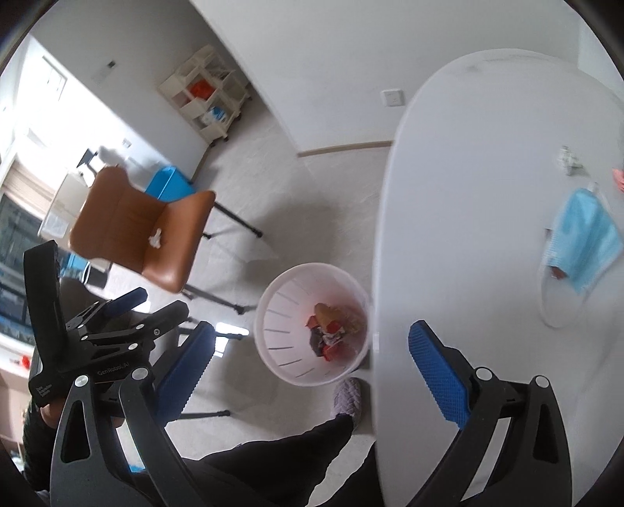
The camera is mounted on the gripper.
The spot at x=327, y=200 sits 123.3 cm from the camera.
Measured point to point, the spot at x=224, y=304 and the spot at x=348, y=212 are 74.5 cm apart.
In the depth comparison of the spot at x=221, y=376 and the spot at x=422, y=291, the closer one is the spot at x=422, y=291.
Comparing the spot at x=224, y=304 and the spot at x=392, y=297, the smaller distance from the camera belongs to the spot at x=392, y=297.
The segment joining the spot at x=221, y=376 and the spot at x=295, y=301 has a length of 83.1 cm.
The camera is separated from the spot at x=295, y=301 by 59.6 cm.
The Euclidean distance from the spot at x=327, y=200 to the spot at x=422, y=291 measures 108.4 cm.
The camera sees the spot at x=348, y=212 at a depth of 116.0 cm.
